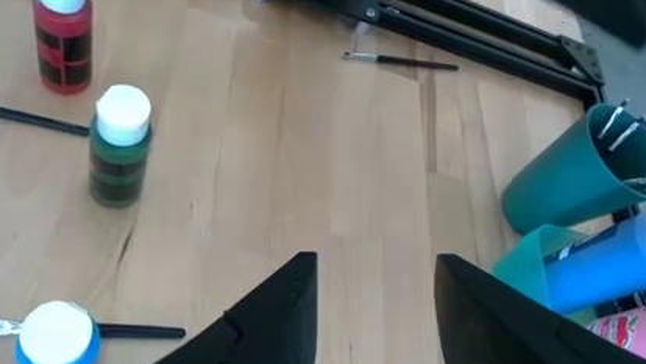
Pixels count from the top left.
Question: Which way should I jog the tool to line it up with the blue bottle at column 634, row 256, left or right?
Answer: right

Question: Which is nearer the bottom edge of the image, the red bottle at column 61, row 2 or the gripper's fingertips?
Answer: the gripper's fingertips

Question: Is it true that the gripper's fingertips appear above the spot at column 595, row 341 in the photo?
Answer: yes

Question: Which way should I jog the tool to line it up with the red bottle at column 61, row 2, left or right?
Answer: left

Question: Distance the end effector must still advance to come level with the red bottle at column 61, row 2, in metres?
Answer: 0.218

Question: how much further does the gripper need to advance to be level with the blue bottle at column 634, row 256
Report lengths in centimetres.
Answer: 20.3

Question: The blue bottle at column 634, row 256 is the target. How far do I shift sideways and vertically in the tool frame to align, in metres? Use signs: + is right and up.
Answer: [0.188, -0.105]

